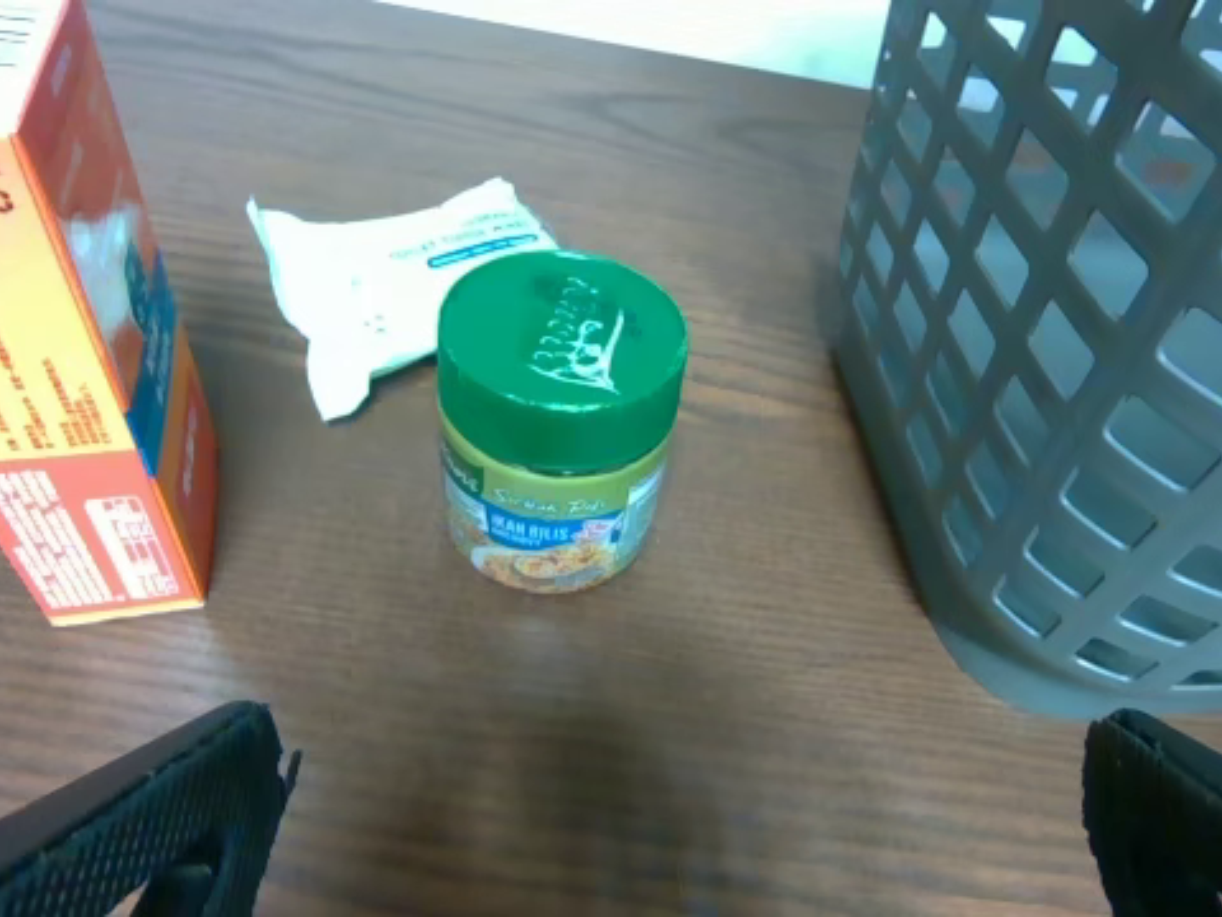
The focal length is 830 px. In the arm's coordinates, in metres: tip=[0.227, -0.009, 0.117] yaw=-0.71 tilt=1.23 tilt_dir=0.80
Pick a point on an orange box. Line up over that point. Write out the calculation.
Orange box: pixel (24, 334)
Going straight down, the gripper lands: below the picture
Gap right in the picture: about -0.125 m
Gap up in the picture: about 0.086 m
Picture right, in the arm's axes = (cos(yaw), sin(yaw)) = (cos(-0.71), sin(-0.71)) = (0.758, -0.652)
Picture up, in the arm's axes = (-sin(yaw), cos(yaw)) = (0.652, 0.758)
Move = gap right * picture right + gap up * picture up = -0.125 * (0.758, -0.652) + 0.086 * (0.652, 0.758) = (-0.039, 0.147) m
Target = tip + move = (0.227, -0.009) + (-0.039, 0.147) = (0.188, 0.138) m
Length of the move = sqrt((-0.039)^2 + 0.147^2) = 0.152 m
Lined up before the move (within 0.02 m)? 0.152 >= 0.02, so no
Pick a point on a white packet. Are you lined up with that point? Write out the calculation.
White packet: pixel (362, 276)
Going straight down, the gripper lands: below the picture
Gap right in the picture: about -0.097 m
Gap up in the picture: about 0.204 m
Picture right, in the arm's axes = (cos(yaw), sin(yaw)) = (cos(-0.71), sin(-0.71)) = (0.758, -0.652)
Picture up, in the arm's axes = (-sin(yaw), cos(yaw)) = (0.652, 0.758)
Move = gap right * picture right + gap up * picture up = -0.097 * (0.758, -0.652) + 0.204 * (0.652, 0.758) = (0.059, 0.218) m
Target = tip + move = (0.227, -0.009) + (0.059, 0.218) = (0.286, 0.209) m
Length of the move = sqrt(0.059^2 + 0.218^2) = 0.226 m
Lined up (within 0.02 m)? 0.226 >= 0.02, so no
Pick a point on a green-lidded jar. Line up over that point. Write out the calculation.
Green-lidded jar: pixel (561, 327)
Going straight down, the gripper lands: below the picture
Gap right in the picture: about -0.023 m
Gap up in the picture: about 0.132 m
Picture right, in the arm's axes = (cos(yaw), sin(yaw)) = (cos(-0.71), sin(-0.71)) = (0.758, -0.652)
Picture up, in the arm's axes = (-sin(yaw), cos(yaw)) = (0.652, 0.758)
Move = gap right * picture right + gap up * picture up = -0.023 * (0.758, -0.652) + 0.132 * (0.652, 0.758) = (0.069, 0.115) m
Target = tip + move = (0.227, -0.009) + (0.069, 0.115) = (0.296, 0.106) m
Length of the move = sqrt(0.069^2 + 0.115^2) = 0.134 m
Lined up before the move (within 0.02 m)? 0.134 >= 0.02, so no
